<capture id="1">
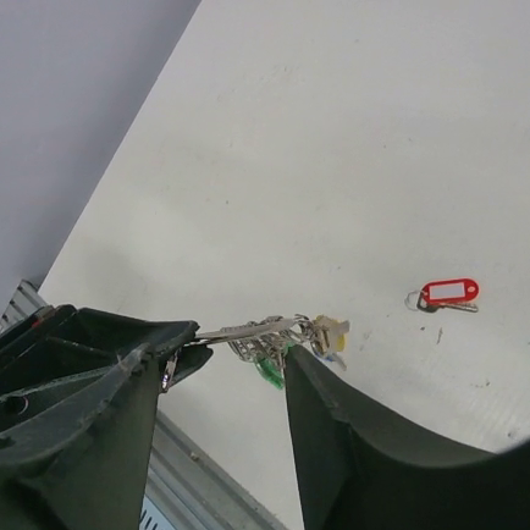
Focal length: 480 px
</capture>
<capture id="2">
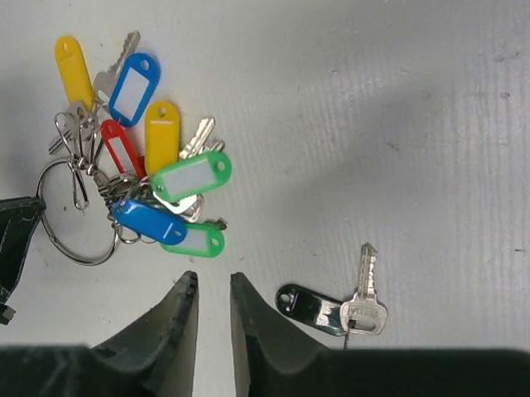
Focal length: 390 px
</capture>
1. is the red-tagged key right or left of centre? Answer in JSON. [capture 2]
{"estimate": "left"}
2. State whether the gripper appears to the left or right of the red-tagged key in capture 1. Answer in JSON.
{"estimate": "left"}
